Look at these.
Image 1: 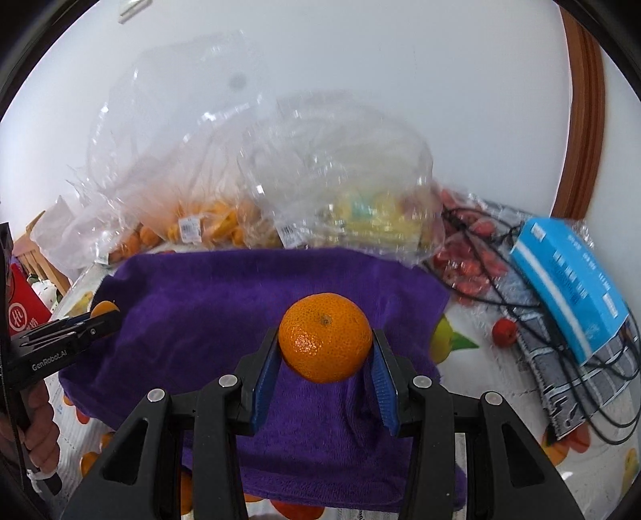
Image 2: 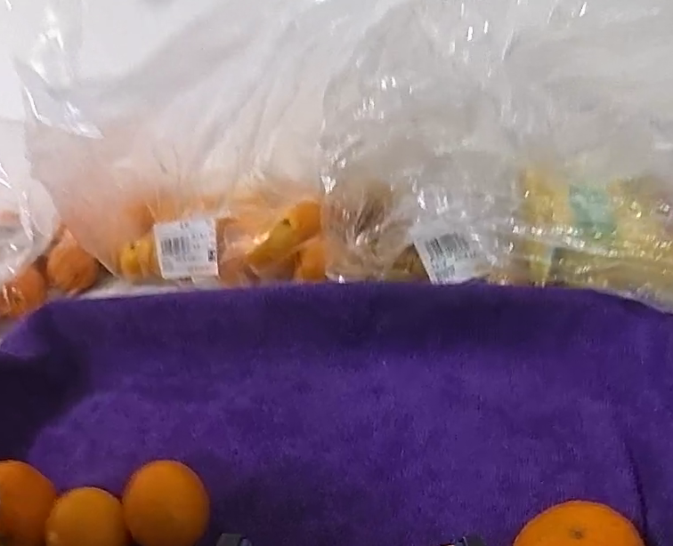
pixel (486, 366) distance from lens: 0.239 m
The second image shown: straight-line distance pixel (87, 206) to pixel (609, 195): 0.268 m
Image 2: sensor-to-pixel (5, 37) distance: 0.408 m
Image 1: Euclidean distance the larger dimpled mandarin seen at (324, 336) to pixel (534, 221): 0.245 m
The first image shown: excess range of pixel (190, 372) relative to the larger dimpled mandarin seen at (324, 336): 0.078 m
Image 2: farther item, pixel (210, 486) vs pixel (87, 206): pixel (87, 206)
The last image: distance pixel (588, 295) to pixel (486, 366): 0.058 m
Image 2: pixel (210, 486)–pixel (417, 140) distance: 0.174 m
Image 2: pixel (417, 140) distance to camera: 0.244 m
